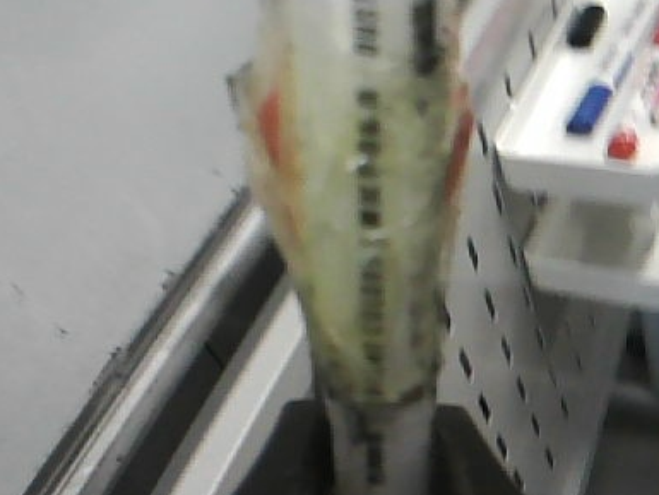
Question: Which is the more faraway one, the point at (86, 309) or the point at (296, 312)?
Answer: It's the point at (296, 312).

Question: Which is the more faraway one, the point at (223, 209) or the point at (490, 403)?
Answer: It's the point at (490, 403).

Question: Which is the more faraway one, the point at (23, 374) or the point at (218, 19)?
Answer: It's the point at (218, 19).

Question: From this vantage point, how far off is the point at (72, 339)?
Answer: Estimated at 18.4 cm.

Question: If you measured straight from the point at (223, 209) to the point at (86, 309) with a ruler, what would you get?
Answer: It comes to 4.7 cm.

